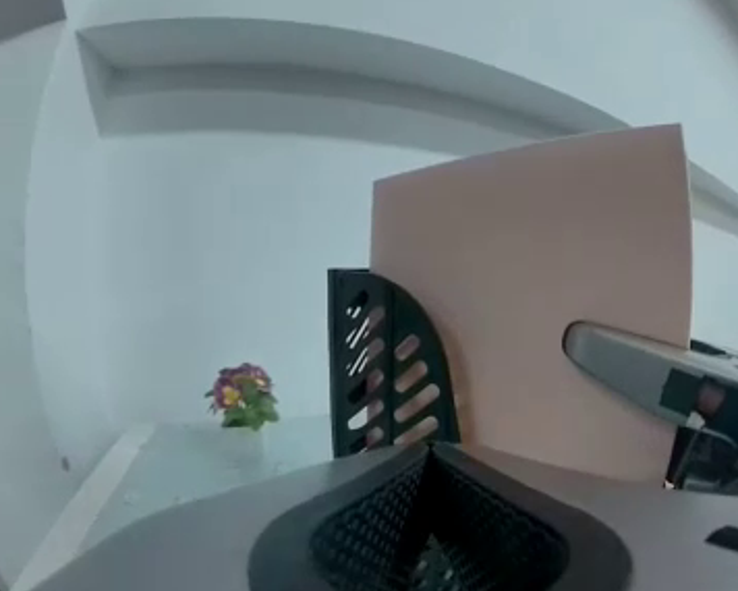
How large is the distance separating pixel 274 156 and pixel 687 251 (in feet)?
2.180

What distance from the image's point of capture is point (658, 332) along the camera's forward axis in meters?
0.116

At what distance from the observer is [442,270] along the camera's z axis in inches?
8.27

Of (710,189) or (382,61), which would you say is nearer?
(382,61)

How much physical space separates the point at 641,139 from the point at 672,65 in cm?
133.4

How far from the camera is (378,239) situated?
0.251 meters

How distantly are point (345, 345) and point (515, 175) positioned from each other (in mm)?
176

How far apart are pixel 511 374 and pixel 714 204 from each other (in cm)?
189.7

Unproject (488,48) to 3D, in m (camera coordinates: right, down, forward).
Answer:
(0.226, -0.513, 0.506)

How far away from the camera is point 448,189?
203 millimetres

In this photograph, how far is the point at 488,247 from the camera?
18.5 cm

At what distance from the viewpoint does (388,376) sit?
22.5cm

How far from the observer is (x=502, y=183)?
176 millimetres

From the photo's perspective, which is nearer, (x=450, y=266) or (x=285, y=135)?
(x=450, y=266)

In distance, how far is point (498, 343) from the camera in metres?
0.185

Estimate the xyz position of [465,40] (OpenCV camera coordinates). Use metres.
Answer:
(0.173, -0.512, 0.494)

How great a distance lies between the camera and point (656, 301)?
118 millimetres

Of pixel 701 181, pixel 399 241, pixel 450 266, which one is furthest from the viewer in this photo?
pixel 701 181

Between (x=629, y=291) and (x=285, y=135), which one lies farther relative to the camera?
(x=285, y=135)

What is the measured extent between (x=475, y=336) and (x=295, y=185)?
0.542 m

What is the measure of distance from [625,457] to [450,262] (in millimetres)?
164

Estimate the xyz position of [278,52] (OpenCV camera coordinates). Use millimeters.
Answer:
(-195, -470, 522)

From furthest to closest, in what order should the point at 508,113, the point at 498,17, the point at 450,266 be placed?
the point at 508,113 → the point at 498,17 → the point at 450,266
